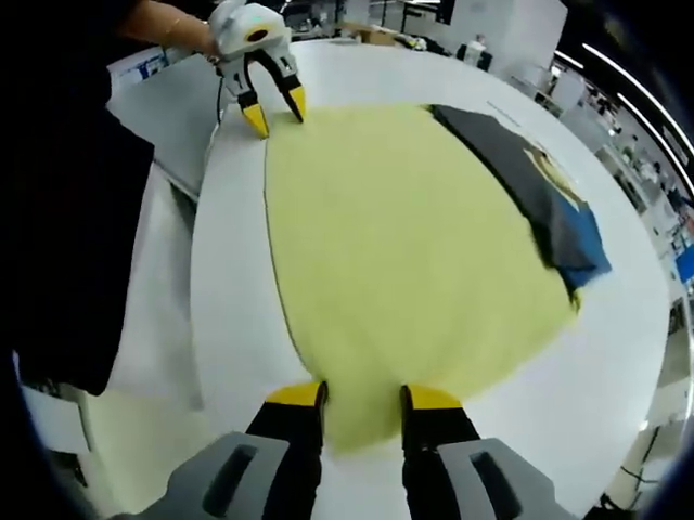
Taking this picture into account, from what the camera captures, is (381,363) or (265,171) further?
(265,171)

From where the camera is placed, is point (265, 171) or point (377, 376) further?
point (265, 171)

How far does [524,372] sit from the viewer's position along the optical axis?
122 mm

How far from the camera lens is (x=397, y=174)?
0.630 feet

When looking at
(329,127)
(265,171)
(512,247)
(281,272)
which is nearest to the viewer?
(281,272)

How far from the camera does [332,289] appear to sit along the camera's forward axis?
0.14 meters

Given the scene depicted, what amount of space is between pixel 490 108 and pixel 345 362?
561 mm

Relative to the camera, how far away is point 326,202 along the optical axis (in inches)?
6.81

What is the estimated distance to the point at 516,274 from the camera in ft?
0.51

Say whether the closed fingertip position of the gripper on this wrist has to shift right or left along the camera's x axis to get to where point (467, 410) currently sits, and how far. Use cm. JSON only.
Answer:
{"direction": "right", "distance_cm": 5.5}

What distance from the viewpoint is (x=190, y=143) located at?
0.19m

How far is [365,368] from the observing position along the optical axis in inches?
4.80

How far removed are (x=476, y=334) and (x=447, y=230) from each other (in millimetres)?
82

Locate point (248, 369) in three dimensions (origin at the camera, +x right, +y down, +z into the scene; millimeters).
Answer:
(-65, 54, 117)

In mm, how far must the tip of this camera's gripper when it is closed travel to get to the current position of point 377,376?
7

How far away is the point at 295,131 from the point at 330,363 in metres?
0.25

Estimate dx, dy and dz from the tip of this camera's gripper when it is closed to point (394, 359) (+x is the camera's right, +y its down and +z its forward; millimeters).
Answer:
(9, -9, -2)

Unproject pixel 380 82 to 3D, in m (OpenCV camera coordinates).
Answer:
(0.042, -0.390, 0.333)

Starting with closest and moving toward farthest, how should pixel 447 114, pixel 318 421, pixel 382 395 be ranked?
pixel 318 421
pixel 382 395
pixel 447 114

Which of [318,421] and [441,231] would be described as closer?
[318,421]

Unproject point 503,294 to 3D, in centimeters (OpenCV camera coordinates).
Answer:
(10.7, 1.1, 14.7)

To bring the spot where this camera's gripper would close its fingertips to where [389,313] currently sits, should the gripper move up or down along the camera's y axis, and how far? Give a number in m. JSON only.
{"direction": "up", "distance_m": 0.034}

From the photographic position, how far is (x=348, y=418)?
0.358 ft

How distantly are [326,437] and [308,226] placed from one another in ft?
0.45

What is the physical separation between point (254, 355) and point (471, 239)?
17.4 centimetres

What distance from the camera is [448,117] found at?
25.4 cm

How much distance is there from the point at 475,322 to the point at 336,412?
0.337 feet
